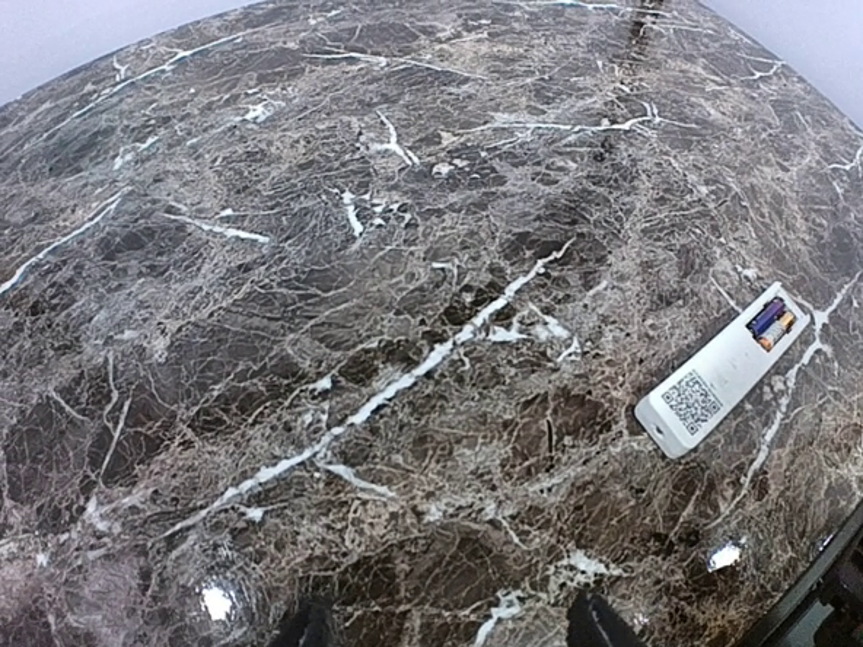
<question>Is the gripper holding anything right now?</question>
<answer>No, the gripper isn't holding anything.</answer>
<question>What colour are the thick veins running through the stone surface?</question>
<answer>The thick veins are white.</answer>
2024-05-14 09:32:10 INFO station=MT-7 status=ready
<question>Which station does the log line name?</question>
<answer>MT-7</answer>
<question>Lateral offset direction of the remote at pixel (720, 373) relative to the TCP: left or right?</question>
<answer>right</answer>
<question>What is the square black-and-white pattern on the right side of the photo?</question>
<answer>It is a QR code.</answer>
